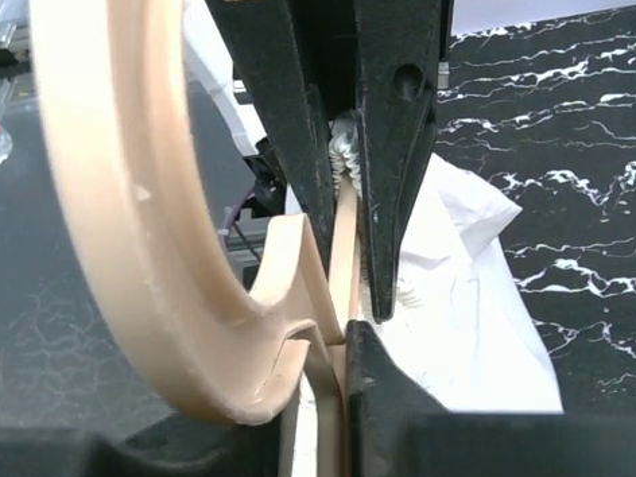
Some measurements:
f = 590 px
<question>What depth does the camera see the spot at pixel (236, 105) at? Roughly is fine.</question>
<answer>0.50 metres</answer>
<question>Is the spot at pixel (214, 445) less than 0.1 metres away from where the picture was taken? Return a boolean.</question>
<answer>True</answer>
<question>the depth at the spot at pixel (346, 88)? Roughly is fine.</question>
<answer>0.19 metres</answer>
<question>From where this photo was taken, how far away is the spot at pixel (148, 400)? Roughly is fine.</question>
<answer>0.56 metres</answer>
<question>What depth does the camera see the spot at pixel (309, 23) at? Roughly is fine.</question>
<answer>0.17 metres</answer>
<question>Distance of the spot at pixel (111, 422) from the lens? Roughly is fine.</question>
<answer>0.56 metres</answer>
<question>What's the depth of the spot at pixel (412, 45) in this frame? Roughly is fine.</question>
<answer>0.15 metres</answer>
